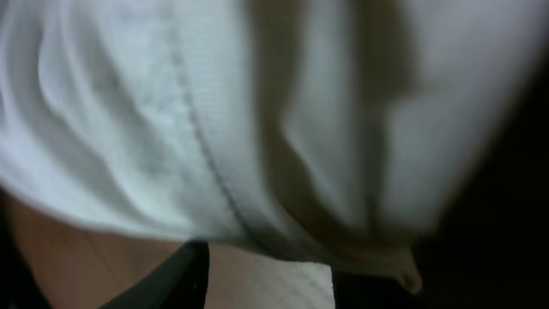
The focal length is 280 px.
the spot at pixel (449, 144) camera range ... 7.8 centimeters
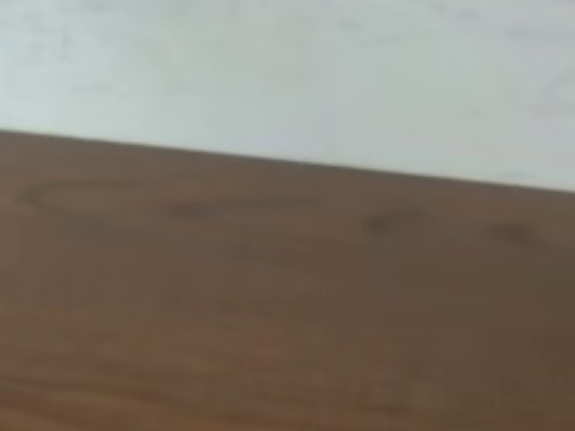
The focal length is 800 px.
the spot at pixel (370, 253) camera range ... 49.9 centimeters
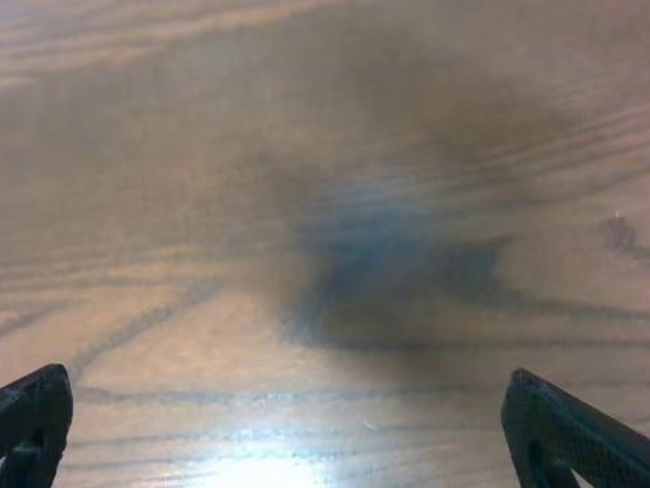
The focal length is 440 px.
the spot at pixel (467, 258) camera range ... 23.9 centimeters
